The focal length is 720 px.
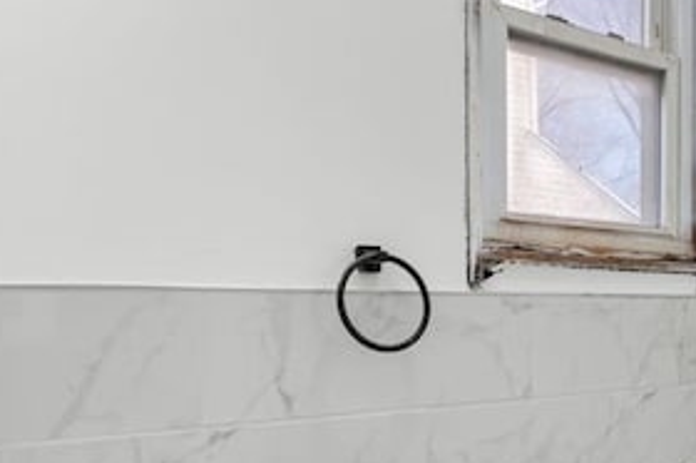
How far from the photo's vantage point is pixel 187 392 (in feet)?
3.64

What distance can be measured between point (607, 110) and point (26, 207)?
3.83 ft

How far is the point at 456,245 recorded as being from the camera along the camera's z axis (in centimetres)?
131

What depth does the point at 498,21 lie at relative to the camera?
143 centimetres

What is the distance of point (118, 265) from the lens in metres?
1.11

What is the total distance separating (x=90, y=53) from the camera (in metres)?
1.13

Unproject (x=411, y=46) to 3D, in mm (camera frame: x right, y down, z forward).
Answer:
(122, -325, 1323)

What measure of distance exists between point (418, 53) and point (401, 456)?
2.34ft

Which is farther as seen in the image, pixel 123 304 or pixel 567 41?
pixel 567 41

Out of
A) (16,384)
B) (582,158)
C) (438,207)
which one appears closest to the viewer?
(16,384)

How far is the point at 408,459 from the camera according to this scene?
1230 mm

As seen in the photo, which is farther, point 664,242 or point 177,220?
point 664,242

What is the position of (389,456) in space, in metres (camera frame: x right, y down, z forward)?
(0.07, 0.39, 1.22)

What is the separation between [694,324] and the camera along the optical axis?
5.03ft

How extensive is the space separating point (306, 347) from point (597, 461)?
0.67 meters

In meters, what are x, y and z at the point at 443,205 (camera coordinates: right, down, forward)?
(0.18, -0.05, 1.31)

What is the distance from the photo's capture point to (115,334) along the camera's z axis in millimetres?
1089

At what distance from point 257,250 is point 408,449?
0.43 m

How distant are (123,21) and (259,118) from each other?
0.72 ft

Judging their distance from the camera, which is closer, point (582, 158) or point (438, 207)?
point (438, 207)

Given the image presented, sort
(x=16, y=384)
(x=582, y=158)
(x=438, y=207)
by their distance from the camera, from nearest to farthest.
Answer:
(x=16, y=384) < (x=438, y=207) < (x=582, y=158)

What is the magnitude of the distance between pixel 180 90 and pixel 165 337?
36cm

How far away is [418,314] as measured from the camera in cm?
126
